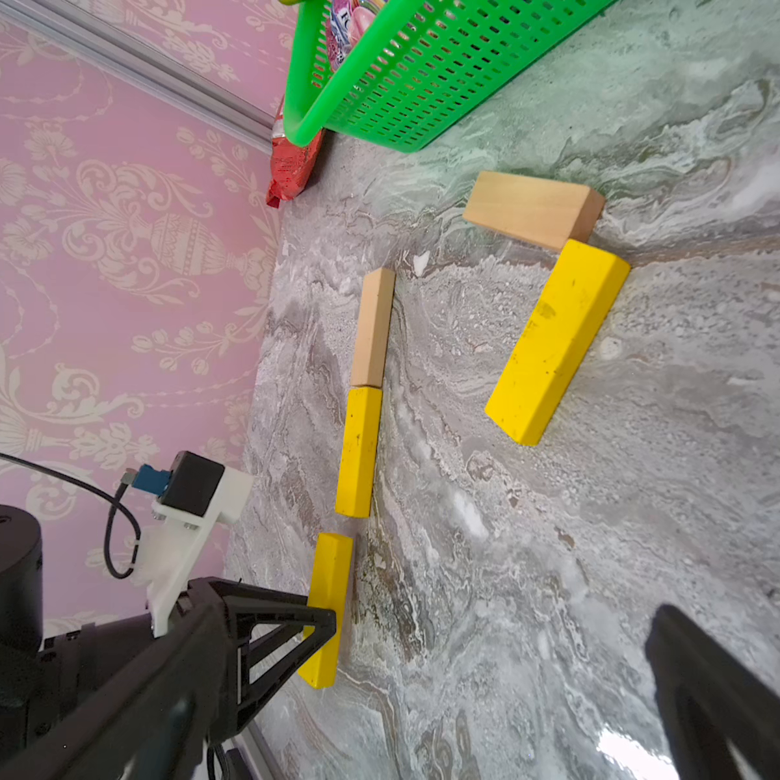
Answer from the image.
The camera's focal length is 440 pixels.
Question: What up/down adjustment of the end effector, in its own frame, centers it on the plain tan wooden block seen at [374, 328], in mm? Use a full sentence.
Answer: In the gripper frame, the vertical correction needed to align with the plain tan wooden block seen at [374, 328] is 30 mm down.

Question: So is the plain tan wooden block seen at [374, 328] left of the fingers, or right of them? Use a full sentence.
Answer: To reach the plain tan wooden block seen at [374, 328], the hand has to go left.

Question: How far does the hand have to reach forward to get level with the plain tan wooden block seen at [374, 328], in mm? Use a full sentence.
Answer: Along the gripper's pointing direction, the plain tan wooden block seen at [374, 328] lies ahead of the fingertips by 263 mm.

